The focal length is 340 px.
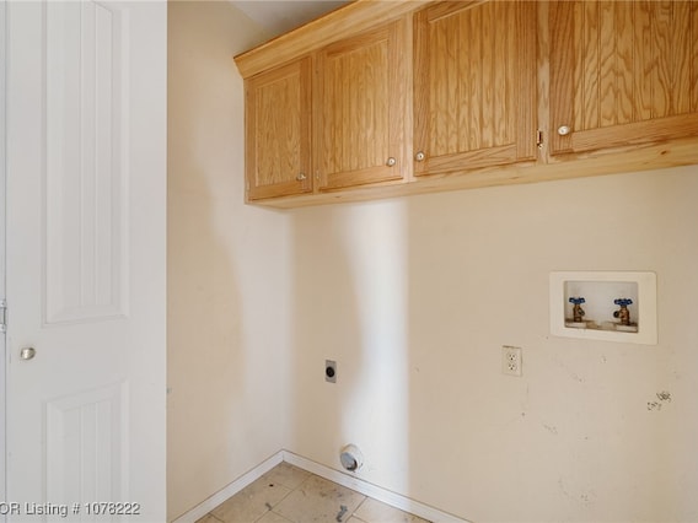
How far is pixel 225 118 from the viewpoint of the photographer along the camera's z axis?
1.73 meters

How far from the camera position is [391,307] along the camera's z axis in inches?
67.9

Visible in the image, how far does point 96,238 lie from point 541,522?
1.89 meters

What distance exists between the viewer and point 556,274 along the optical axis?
1346mm

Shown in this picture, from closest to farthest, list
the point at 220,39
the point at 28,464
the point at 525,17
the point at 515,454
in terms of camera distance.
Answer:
the point at 28,464 → the point at 525,17 → the point at 515,454 → the point at 220,39

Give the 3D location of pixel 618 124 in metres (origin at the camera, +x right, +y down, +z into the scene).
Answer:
(0.78, -0.40, 1.02)

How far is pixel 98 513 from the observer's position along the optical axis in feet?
3.14

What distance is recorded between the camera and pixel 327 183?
1556 mm

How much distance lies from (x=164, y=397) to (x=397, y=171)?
3.83 ft

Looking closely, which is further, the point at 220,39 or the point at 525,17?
the point at 220,39

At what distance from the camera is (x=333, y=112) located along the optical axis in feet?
5.05

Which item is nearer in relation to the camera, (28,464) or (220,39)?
(28,464)

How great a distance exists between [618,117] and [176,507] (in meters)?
2.23

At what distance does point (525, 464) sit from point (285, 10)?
95.8 inches

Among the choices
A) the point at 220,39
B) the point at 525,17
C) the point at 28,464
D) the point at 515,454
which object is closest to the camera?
the point at 28,464

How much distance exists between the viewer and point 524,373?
1411mm

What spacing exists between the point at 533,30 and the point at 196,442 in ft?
7.00

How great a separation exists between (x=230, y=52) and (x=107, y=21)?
34.2 inches

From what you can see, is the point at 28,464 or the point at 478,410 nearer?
the point at 28,464

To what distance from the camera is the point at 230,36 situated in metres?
1.76

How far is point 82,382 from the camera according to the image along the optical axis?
3.01 feet

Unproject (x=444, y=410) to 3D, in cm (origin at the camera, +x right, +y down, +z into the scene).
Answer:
(44, 68, 159)

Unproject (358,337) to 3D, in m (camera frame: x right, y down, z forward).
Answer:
(0.05, 0.40, 1.82)
